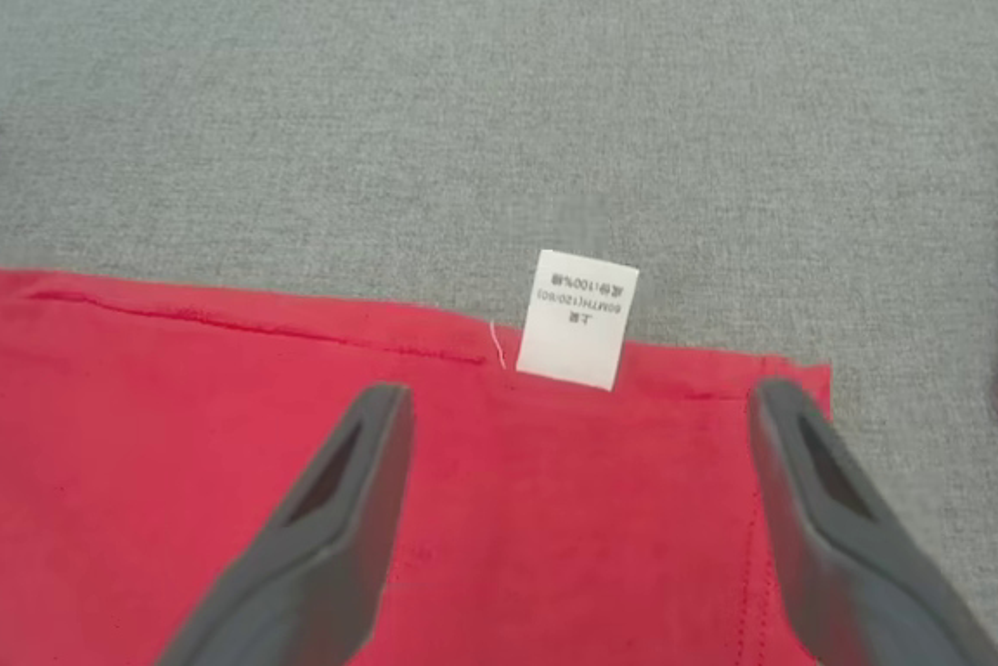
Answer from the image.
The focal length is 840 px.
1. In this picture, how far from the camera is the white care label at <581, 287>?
About 215mm.
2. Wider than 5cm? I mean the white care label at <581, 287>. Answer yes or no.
no
